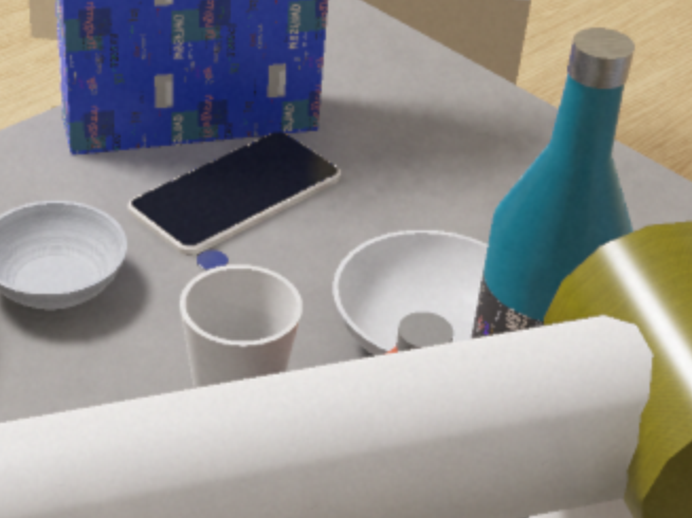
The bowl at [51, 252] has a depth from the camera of 101.3 cm.
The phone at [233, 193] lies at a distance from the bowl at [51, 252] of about 15.0 cm.
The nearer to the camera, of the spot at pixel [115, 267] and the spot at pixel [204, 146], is the spot at pixel [115, 267].
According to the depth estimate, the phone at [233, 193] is 108.0 cm from the camera.
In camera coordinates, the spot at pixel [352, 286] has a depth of 98.6 cm.
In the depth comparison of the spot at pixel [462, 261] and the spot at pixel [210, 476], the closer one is the spot at pixel [210, 476].
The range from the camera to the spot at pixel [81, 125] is 110.1 cm.
